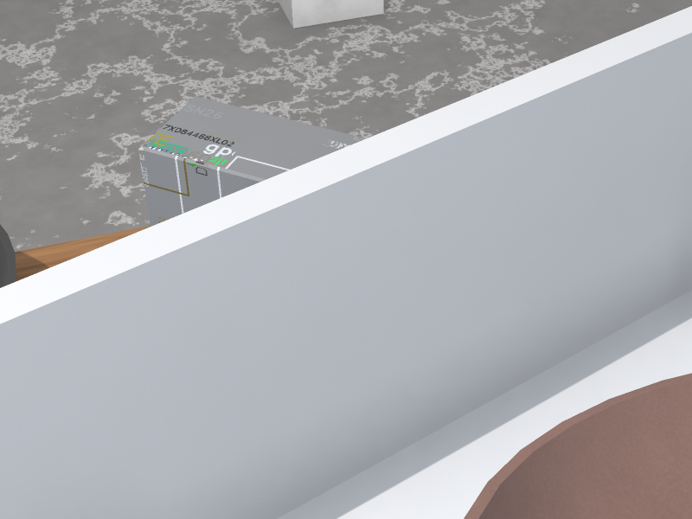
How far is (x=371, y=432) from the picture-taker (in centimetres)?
38.4

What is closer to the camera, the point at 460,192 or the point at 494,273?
the point at 460,192

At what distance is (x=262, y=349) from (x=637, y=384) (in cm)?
15.2

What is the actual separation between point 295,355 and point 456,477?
0.081m

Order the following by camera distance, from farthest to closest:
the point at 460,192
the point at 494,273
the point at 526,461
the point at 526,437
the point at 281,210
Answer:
the point at 526,437
the point at 494,273
the point at 460,192
the point at 281,210
the point at 526,461

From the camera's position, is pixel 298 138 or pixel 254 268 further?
pixel 298 138

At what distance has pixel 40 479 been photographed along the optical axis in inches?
12.17

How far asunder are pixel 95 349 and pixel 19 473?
3.8cm

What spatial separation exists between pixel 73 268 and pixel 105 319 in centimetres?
1.4

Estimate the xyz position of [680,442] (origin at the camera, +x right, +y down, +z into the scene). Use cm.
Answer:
(8.0, 4.4, 29.3)

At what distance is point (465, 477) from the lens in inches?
15.33

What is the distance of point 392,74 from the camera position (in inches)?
80.49

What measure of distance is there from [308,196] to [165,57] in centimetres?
184.8

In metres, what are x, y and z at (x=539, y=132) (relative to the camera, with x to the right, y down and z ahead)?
(0.056, -0.037, 0.354)

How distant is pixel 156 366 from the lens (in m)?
0.312

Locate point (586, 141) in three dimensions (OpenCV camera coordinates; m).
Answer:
(0.073, -0.036, 0.370)

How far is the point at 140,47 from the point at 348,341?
1.860m

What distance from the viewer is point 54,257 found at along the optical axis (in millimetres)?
485

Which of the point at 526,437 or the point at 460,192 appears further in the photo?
the point at 526,437

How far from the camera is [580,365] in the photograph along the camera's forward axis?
1.404ft

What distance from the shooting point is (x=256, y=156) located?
37.4 cm

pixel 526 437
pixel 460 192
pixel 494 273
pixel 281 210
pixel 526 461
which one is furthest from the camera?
pixel 526 437

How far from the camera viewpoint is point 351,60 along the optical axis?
6.840 feet
